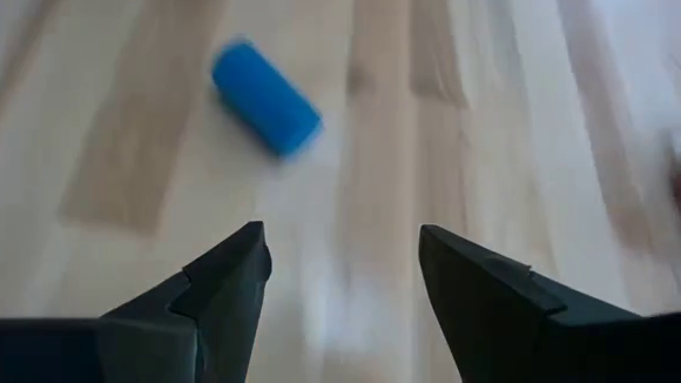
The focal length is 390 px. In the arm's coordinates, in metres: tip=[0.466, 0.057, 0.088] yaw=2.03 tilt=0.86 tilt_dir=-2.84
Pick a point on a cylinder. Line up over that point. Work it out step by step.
Cylinder: pixel (264, 99)
Going straight down, the gripper lands at: (299, 294)
Gap right in the image ~ -0.025 m
Gap up in the image ~ 0.090 m
Image right, in the arm's axes = (cos(yaw), sin(yaw)) = (cos(2.03), sin(2.03)) = (-0.443, 0.896)
Image up, in the arm's axes = (-sin(yaw), cos(yaw)) = (-0.896, -0.443)
Move = gap right * image right + gap up * image up = -0.025 * (-0.443, 0.896) + 0.090 * (-0.896, -0.443) = (-0.070, -0.062) m
Target = tip + move = (0.466, 0.057) + (-0.070, -0.062) = (0.396, -0.005) m
Distance to move = sqrt((-0.070)**2 + (-0.062)**2) = 0.094 m
Lined up already (within 0.02 m)? 0.094 >= 0.02, so no
